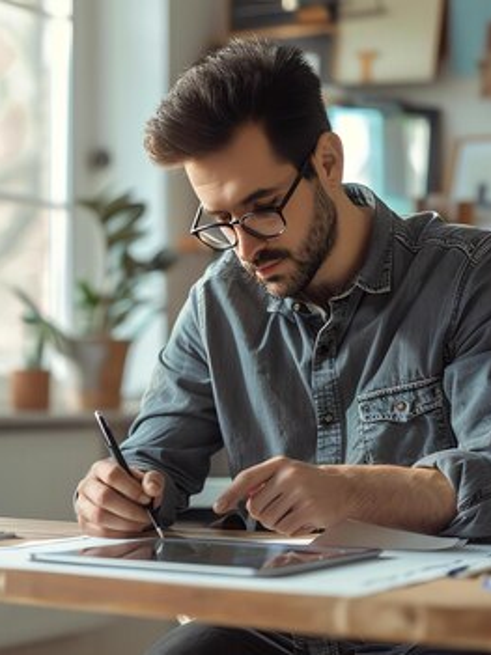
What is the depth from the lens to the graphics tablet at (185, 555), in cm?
152.9
